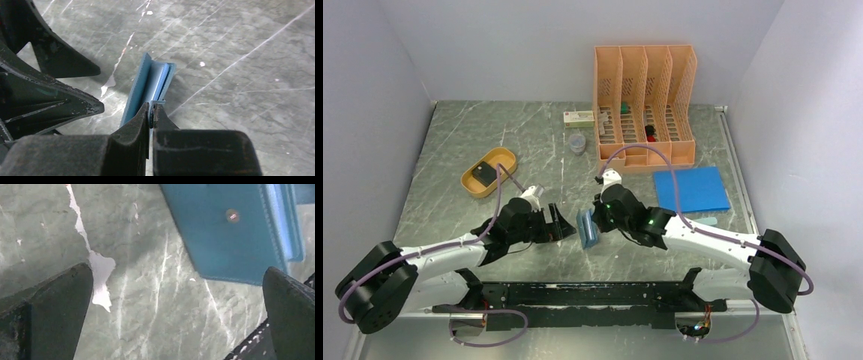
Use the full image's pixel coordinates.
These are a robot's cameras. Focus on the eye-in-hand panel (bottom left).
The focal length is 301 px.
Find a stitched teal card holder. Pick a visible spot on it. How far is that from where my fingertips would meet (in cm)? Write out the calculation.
Where the fingertips would meet: at (175, 269), depth ≈ 14.9 cm
Stitched teal card holder: at (228, 198), depth ≈ 17.1 cm
Forward = object depth - fingertip depth = 17.1 - 14.9 = 2.2 cm
Right of the fingertips ≈ 2.9 cm
Down from the fingertips ≈ -3.8 cm
Total distance = √(forward² + right² + down²) = √(2.2² + 2.9² + (-3.8)²) = 5.3 cm
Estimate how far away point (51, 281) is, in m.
0.114
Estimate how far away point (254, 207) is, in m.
0.165
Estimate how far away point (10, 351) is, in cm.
8.1
